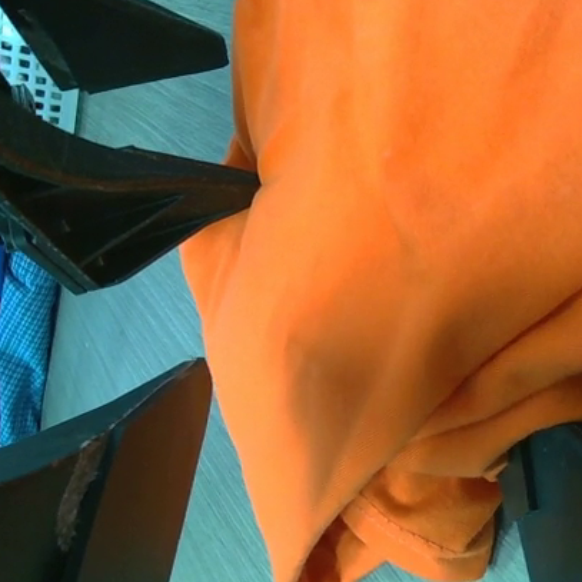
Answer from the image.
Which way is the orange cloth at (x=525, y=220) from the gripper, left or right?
right

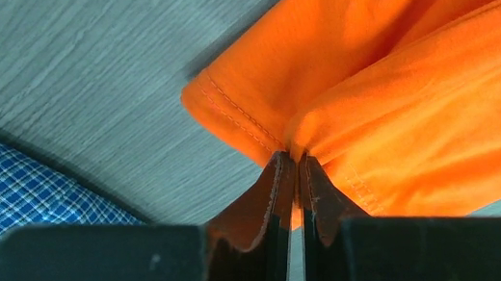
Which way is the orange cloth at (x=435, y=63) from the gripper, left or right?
right

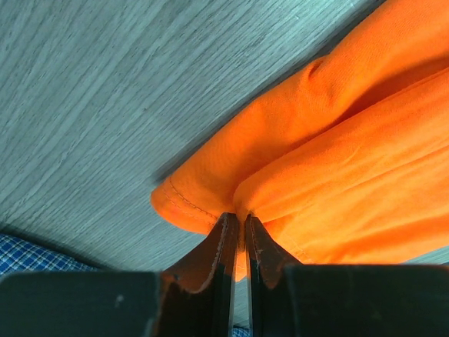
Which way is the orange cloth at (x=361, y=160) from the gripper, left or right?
right

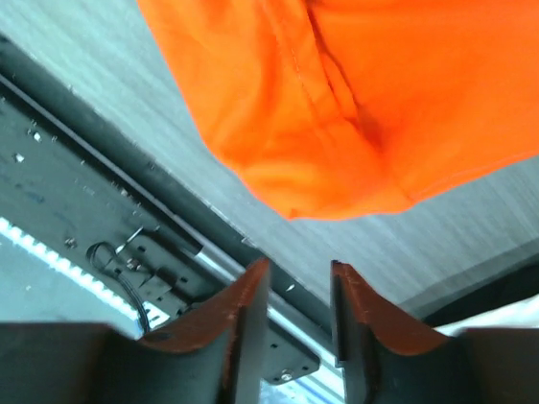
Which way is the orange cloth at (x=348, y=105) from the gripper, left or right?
right

